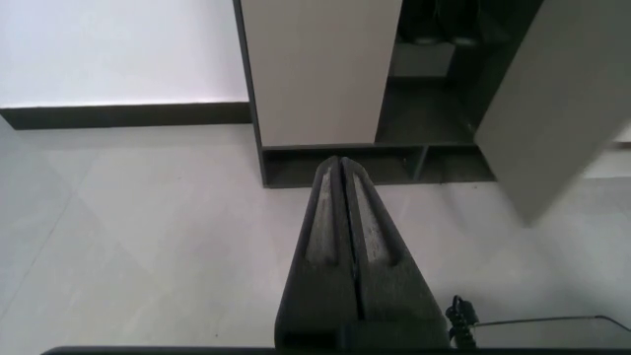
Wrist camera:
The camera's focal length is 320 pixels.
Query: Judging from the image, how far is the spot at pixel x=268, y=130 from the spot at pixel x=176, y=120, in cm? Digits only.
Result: 32.9
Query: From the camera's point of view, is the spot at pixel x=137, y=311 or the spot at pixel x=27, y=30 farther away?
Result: spot at pixel x=27, y=30
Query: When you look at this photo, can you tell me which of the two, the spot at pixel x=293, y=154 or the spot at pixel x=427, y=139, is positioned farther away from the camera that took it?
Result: spot at pixel x=293, y=154
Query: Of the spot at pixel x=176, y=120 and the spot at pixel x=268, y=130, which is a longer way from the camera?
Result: spot at pixel x=176, y=120
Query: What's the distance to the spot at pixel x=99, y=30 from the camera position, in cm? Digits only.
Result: 58.4
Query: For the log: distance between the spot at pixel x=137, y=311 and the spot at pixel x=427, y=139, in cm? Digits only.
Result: 52.5
